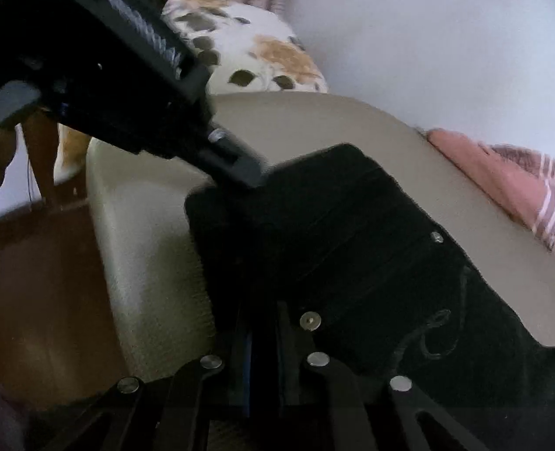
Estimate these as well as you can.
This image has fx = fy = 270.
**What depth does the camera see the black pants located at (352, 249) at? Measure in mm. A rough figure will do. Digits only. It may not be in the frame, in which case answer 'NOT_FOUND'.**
149

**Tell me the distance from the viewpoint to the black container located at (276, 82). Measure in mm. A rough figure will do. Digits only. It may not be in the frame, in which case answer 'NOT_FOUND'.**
NOT_FOUND

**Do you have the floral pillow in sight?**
yes

